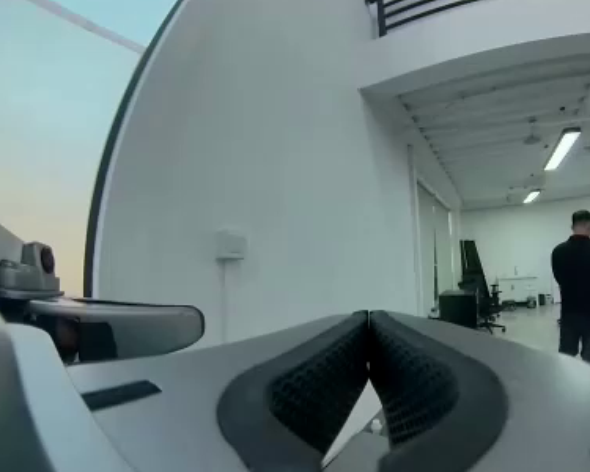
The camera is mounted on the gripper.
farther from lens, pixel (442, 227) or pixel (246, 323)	pixel (442, 227)
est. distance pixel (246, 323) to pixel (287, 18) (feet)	4.5
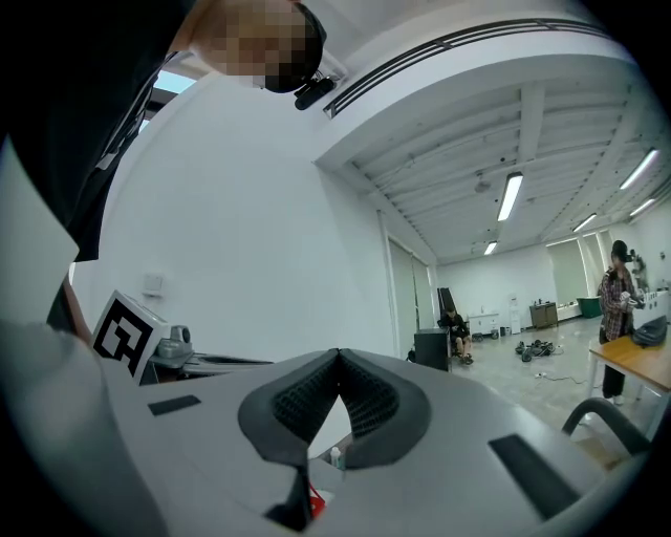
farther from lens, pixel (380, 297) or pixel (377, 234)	pixel (377, 234)
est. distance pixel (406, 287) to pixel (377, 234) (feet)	5.1
